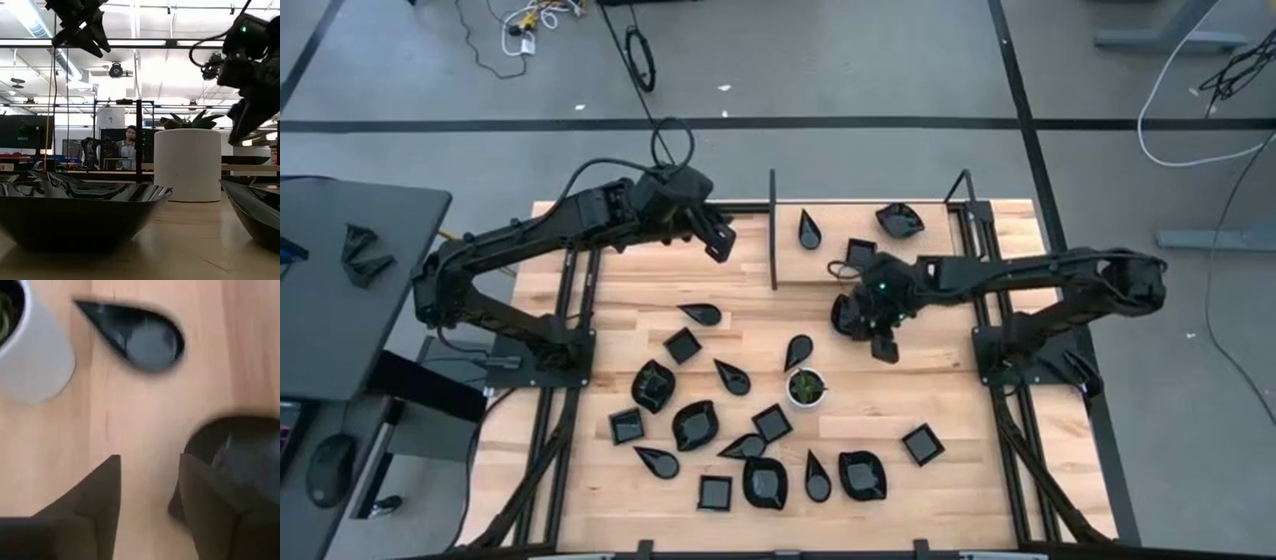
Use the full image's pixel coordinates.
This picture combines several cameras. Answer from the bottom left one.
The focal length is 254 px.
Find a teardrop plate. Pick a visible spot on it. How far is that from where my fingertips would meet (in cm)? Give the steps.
Where the fingertips would meet: pixel (153, 465), depth: about 10.9 cm
Teardrop plate: pixel (138, 337), depth: about 20.0 cm
Forward = object depth - fingertip depth = 20.0 - 10.9 = 9.1 cm
Right of the fingertips: about -0.3 cm
Down from the fingertips: about -8.5 cm
Straight-line distance = sqrt(forward^2 + right^2 + down^2) = sqrt(9.1^2 + (-0.3)^2 + (-8.5)^2) = 12.5 cm
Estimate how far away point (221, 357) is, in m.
0.196
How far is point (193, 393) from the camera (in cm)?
19.3
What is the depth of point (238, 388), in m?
0.188
